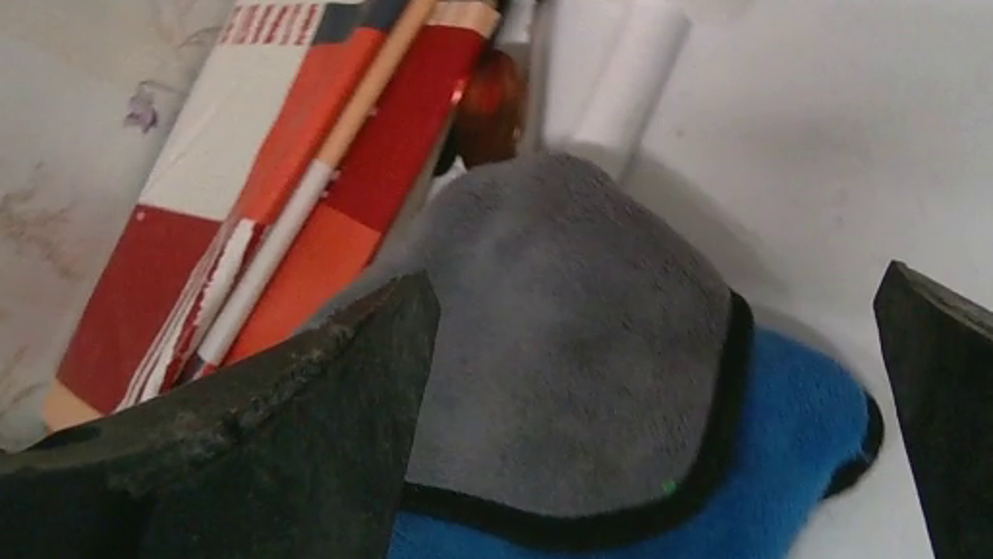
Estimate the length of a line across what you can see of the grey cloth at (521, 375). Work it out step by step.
Physical size ≈ 11.8 cm
Opposite edges: (414, 483), (670, 227)
Size in the image = √((670 − 414)² + (483 − 227)²) = 362 px
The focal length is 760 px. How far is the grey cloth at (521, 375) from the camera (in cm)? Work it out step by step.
Distance = focal length × physical size ÷ size in the image = 760 × 11.8 ÷ 362 = 24.8 cm
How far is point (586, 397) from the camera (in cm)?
23.1
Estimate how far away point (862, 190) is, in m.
0.26
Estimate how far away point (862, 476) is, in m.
0.22
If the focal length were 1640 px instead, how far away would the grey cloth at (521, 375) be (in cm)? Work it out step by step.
Distance = focal length × physical size ÷ size in the image = 1640 × 11.8 ÷ 362 = 53.5 cm
